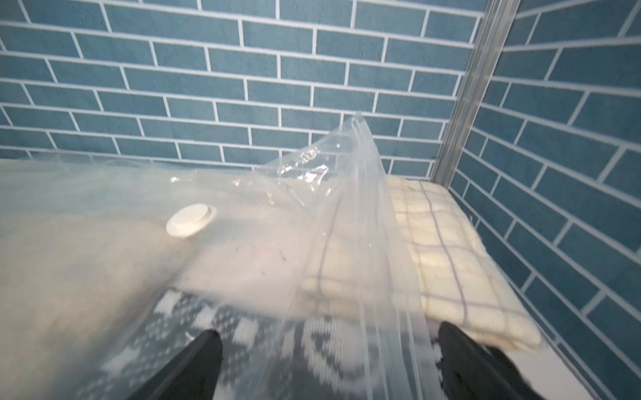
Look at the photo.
Can you tell how far the spot at (440, 183) is from the camera? Reply in plain English.

51.6 cm.

If you stretched a string from the spot at (537, 294) straight to the spot at (565, 58), how long would it be? Reply in plain English.

I get 29.4 cm.

For this image, determine the depth of the spot at (565, 58). Reply in plain English.

Its depth is about 28.8 cm.

